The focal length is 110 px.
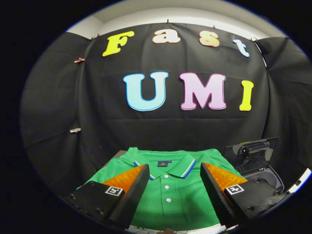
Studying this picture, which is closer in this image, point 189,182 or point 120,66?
point 189,182

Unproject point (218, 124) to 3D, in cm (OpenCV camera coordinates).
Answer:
(48.3, 6.3, 73.5)

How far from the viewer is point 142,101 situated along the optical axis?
29.99 inches

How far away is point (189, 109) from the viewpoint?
0.751 meters

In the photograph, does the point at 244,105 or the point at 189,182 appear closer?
the point at 189,182

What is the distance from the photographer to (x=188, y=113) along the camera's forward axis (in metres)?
0.756

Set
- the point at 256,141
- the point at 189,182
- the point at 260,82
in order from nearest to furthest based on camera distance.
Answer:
the point at 189,182 < the point at 256,141 < the point at 260,82

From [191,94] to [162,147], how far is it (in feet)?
1.699

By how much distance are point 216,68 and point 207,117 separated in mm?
465

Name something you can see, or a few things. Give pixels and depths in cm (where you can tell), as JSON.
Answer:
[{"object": "dark washing machine", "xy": [265, 178]}, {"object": "black cloth wall", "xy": [172, 129], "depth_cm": 78.7}, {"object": "folded green polo shirt", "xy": [172, 191], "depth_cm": 16.6}]

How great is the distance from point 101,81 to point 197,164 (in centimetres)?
89.9

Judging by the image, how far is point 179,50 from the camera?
668 mm

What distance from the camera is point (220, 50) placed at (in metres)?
0.615

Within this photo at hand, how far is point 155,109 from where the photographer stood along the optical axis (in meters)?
0.768

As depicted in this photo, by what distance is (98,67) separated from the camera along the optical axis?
729 millimetres

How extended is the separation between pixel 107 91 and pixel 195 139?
0.824 metres

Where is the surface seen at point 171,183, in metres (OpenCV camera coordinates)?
(0.027, 0.170, 0.189)

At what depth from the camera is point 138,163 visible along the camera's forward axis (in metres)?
0.269
